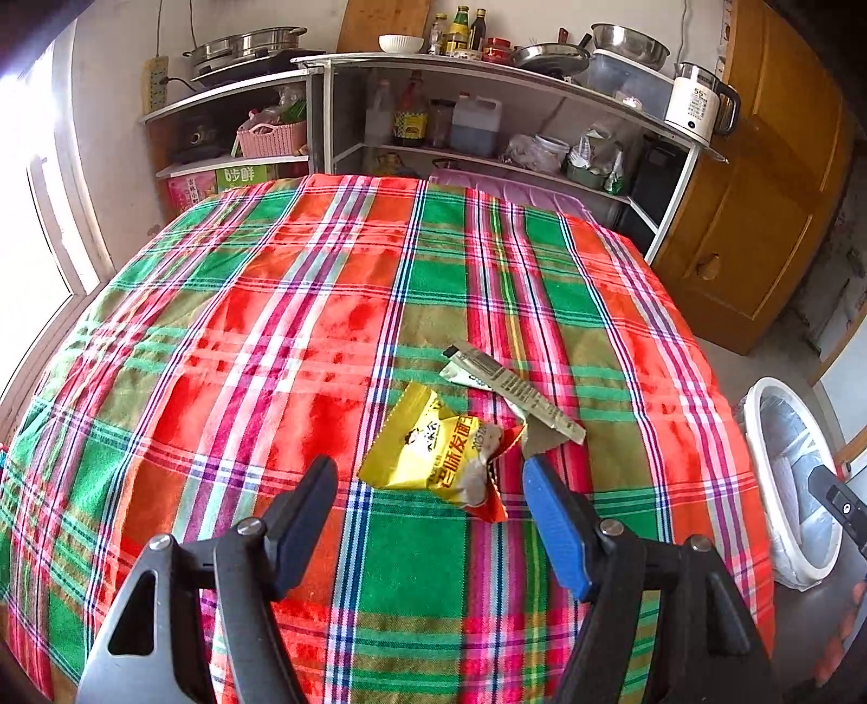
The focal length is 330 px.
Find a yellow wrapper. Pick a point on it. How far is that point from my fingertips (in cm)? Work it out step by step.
Where the fingertips would meet: pixel (428, 459), depth ≈ 13.1 cm
Yellow wrapper: pixel (434, 448), depth ≈ 12.8 cm
Forward = object depth − fingertip depth = 12.8 − 13.1 = -0.3 cm
Right of the fingertips ≈ 0.3 cm
Down from the fingertips ≈ -0.5 cm
Total distance = √(forward² + right² + down²) = √((-0.3)² + 0.3² + (-0.5)²) = 0.7 cm
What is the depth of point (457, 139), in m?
0.913
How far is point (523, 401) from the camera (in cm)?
15.4
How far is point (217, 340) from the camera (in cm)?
18.1
